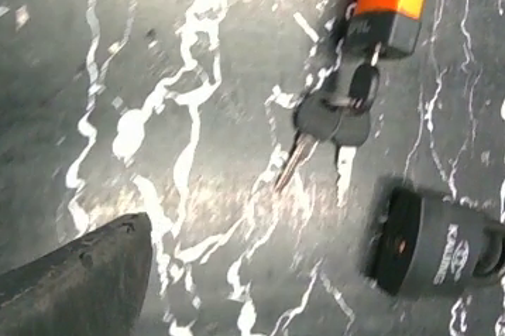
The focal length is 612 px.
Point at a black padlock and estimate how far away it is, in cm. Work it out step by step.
Position in the image: (439, 246)
Opposite edges: (423, 297), (451, 200)
Size in pixels = sqrt((451 - 423)^2 + (297 - 200)^2) = 101 px
True size: about 5.3 cm
Distance = focal length * true size / size in pixels = 612 * 5.3 / 101 = 32.1 cm
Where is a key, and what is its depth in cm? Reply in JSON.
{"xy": [316, 119], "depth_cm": 30.3}
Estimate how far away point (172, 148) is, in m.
0.280
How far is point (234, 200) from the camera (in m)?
0.298
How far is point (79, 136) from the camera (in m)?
0.262
